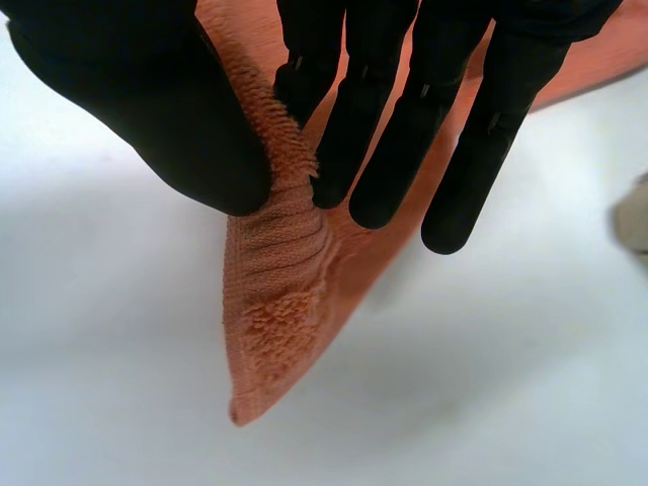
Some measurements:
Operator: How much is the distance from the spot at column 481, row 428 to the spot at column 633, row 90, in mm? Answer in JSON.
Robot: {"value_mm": 232}
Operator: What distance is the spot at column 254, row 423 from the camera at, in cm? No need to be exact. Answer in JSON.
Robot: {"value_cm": 20}
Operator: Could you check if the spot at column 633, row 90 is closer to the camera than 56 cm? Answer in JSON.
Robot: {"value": true}
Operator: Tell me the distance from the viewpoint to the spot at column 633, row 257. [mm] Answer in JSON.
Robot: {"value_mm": 228}
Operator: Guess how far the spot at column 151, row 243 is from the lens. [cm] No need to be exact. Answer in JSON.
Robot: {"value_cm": 21}
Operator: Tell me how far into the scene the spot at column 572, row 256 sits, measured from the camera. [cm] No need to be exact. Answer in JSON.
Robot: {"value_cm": 22}
